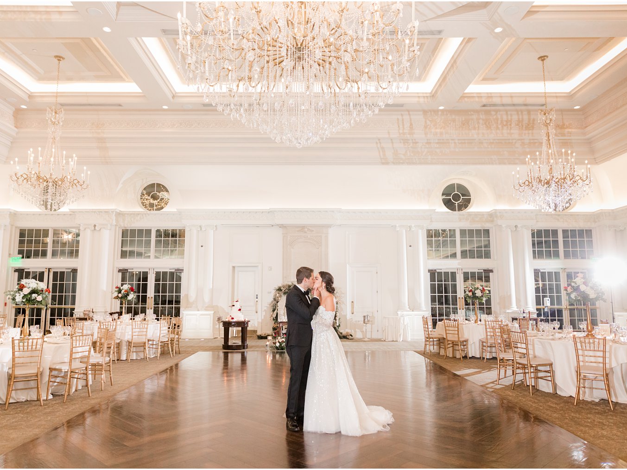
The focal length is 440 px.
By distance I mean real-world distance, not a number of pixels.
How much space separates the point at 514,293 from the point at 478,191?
3.41m

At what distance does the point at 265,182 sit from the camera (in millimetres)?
13450

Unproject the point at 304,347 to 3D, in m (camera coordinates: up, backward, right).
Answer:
(-1.15, -4.43, -0.10)

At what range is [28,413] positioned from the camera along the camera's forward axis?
5.05 metres

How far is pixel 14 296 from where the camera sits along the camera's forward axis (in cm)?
720

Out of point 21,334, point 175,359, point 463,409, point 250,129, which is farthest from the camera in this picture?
point 250,129

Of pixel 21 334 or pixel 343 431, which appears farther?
pixel 21 334

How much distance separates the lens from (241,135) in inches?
488

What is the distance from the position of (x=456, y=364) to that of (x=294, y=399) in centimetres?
516

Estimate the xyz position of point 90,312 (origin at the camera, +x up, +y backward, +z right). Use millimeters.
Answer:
(-2239, -12438, -6411)

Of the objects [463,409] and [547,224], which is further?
[547,224]

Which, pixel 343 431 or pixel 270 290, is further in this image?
pixel 270 290

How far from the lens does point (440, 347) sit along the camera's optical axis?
400 inches

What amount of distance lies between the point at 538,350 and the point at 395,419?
3123 millimetres

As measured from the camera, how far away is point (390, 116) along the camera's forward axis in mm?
12226

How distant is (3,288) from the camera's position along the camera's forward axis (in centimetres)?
1324

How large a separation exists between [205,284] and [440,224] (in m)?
7.66

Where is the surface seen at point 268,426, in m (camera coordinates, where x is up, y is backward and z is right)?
(-1.98, -4.49, -0.47)

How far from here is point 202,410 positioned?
509cm

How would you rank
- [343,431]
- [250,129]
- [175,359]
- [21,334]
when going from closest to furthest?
[343,431] → [21,334] → [175,359] → [250,129]

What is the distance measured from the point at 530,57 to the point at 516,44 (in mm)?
919

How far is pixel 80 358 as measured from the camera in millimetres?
6380

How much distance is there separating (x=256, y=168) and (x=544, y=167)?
8.28 m
